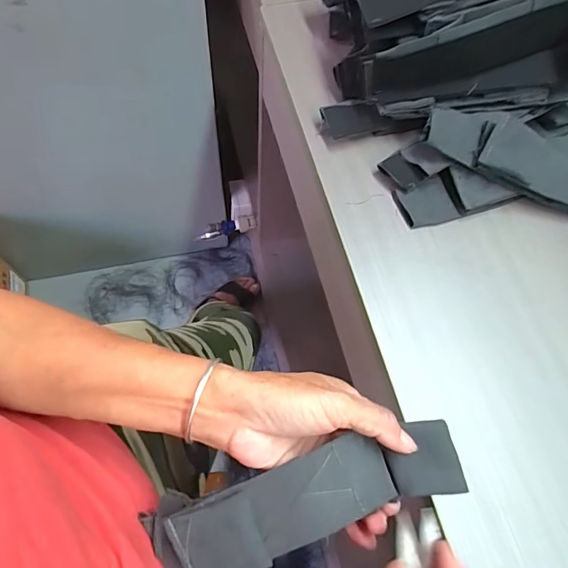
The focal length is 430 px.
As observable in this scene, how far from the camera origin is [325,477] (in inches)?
10.30

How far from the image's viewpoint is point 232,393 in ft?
0.843

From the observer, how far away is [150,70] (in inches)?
31.44

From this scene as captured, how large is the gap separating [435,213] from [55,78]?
0.710m

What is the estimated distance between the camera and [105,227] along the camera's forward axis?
111.4 cm

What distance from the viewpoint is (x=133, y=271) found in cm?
119.5

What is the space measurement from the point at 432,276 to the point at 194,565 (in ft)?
0.972

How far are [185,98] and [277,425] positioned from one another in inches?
31.85

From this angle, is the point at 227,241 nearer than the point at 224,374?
No

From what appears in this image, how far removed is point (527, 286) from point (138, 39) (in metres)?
0.694

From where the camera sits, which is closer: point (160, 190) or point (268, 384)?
point (268, 384)

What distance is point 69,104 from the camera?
2.699 feet

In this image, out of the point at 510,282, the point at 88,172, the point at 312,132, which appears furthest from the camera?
the point at 88,172

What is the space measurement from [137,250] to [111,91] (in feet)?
1.522

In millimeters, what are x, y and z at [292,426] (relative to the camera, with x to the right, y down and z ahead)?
(4, 85, 255)

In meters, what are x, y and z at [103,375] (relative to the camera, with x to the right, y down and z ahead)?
(-0.114, 0.058, 0.265)

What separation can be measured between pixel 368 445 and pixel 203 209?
0.975 metres

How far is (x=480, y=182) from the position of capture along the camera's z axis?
1.356ft

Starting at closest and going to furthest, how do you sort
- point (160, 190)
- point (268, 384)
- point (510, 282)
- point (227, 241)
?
1. point (268, 384)
2. point (510, 282)
3. point (160, 190)
4. point (227, 241)

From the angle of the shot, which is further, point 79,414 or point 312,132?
point 312,132

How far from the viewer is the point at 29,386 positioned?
0.883 ft

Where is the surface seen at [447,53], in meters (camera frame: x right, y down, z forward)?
(0.140, -0.199, 0.392)

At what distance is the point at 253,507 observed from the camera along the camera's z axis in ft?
0.835
